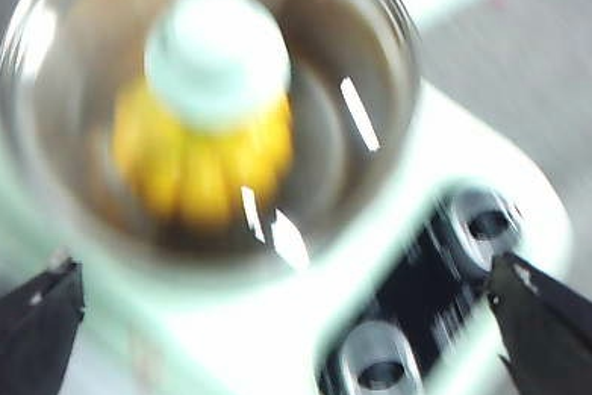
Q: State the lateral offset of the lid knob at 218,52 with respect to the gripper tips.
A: left by 2.3 cm
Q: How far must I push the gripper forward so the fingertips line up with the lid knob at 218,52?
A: 10.5 cm
